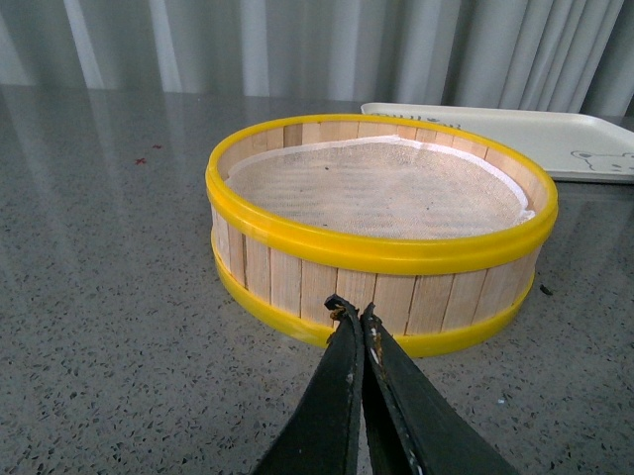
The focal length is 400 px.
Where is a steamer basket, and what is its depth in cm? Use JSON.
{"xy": [443, 294], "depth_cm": 18.2}
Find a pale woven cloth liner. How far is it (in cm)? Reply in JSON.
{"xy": [392, 187], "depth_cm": 31.2}
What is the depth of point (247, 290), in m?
0.216
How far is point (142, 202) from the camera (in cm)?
33.4
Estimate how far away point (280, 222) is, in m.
0.181
